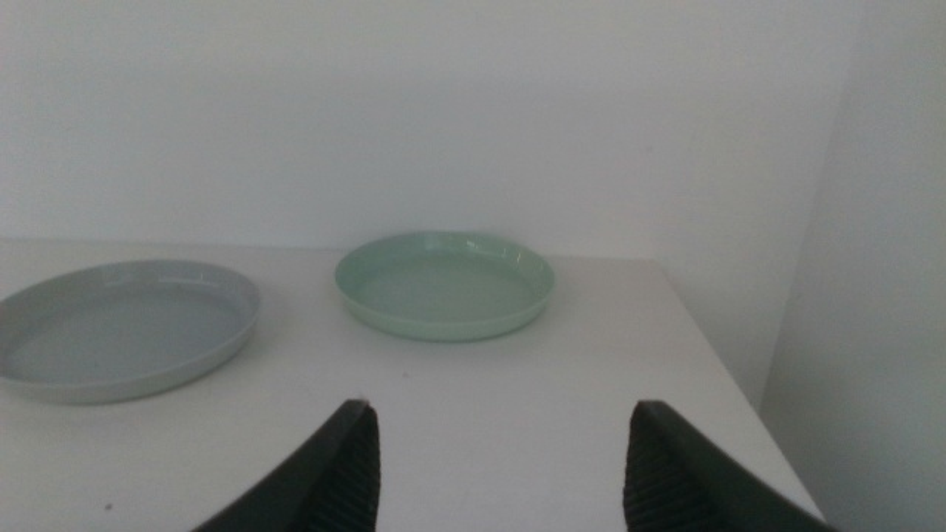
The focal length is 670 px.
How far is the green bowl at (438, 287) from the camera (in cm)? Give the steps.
True size ≈ 18.2 cm
Edge pixels: (339, 286), (552, 286)
Size in the image = 552 - 339 = 213 px
Distance from the camera = focal length · true size / size in the image = 670 · 18.2 / 213 = 57.2 cm
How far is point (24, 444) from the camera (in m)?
0.383
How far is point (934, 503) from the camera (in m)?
0.458
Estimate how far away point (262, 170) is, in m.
0.632
